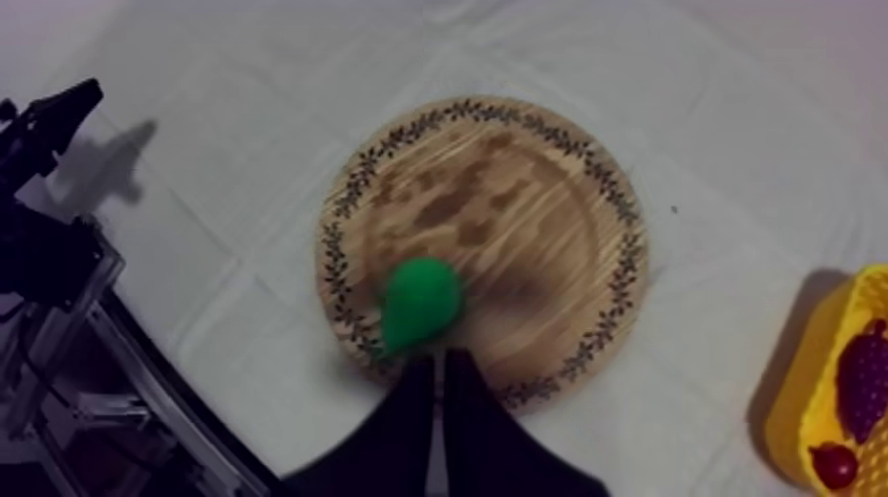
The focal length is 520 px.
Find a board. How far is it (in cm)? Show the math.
Position in the image: (529, 212)
Edges: (324, 207), (645, 290)
Size in pixels = √((645 − 324)² + (290 − 207)²) = 332 px
Actual size ≈ 30.7 cm
Depth = focal length × actual size / size in pixels = 520 × 30.7 / 332 = 48.1 cm
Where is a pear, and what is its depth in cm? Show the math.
Position in the image: (422, 302)
Edges: (380, 306), (458, 315)
Size in pixels = √((458 − 380)² + (315 − 306)²) = 79 px
Actual size ≈ 6.6 cm
Depth = focal length × actual size / size in pixels = 520 × 6.6 / 79 = 43.4 cm
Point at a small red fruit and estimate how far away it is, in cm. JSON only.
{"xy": [833, 464], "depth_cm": 37.6}
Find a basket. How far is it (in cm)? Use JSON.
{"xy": [793, 398], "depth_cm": 36.6}
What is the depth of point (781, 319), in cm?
43.6
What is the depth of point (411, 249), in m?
0.47
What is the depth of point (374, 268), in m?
0.47
